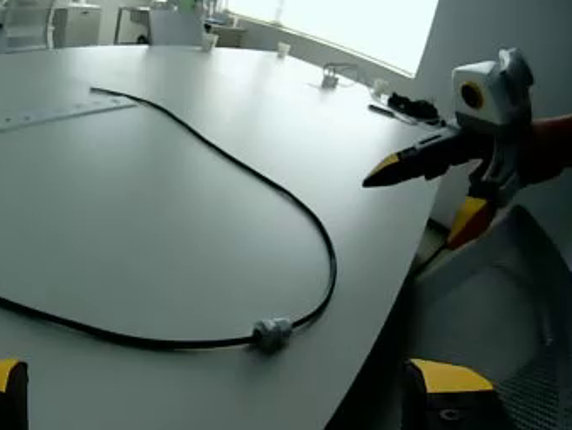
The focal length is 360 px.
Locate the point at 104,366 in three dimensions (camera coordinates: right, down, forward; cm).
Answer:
(-12.3, 10.9, 21.2)

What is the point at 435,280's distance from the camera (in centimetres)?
40.9

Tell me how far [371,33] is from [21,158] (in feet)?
8.257

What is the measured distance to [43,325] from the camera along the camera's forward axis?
0.214 m

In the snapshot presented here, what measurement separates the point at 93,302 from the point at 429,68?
241.3 cm

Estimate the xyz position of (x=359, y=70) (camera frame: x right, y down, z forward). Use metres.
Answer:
(0.562, -1.020, 2.402)

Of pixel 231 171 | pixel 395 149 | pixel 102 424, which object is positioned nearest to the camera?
pixel 102 424

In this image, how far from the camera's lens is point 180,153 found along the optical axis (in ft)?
1.722

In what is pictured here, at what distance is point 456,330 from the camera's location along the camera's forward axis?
0.321m

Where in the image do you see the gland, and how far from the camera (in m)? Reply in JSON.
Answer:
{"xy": [271, 332], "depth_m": 0.276}

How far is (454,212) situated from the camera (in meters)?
2.397

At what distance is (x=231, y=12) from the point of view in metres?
2.870

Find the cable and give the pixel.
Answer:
(244, 165)

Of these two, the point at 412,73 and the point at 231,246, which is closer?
the point at 231,246

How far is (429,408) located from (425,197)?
2.219 feet

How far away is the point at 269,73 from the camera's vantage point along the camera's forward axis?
1344 millimetres

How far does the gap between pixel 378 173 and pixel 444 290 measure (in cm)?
16.4

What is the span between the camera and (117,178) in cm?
41.1

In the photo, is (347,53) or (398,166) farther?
(347,53)
